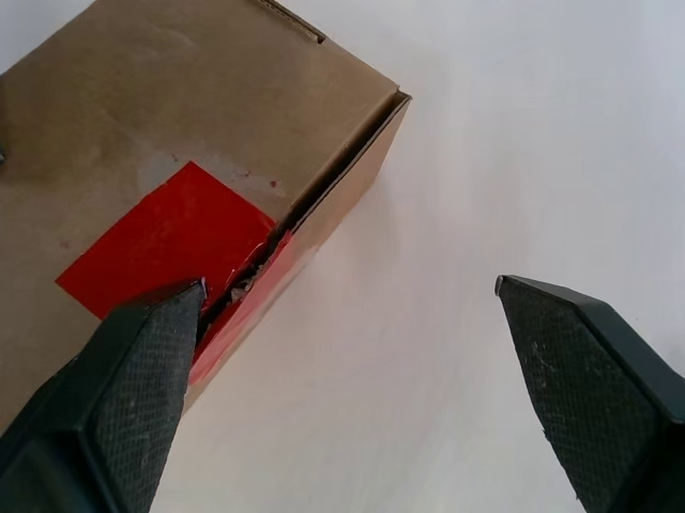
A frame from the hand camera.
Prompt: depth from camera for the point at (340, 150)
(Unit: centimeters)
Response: about 11.3 cm

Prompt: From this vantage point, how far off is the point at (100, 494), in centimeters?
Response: about 5.8 cm

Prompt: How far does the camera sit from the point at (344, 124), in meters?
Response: about 0.114 m

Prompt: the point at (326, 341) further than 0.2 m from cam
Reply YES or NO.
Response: NO

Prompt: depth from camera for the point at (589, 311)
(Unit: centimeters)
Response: about 7.3 cm

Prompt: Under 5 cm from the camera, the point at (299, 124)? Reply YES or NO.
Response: NO

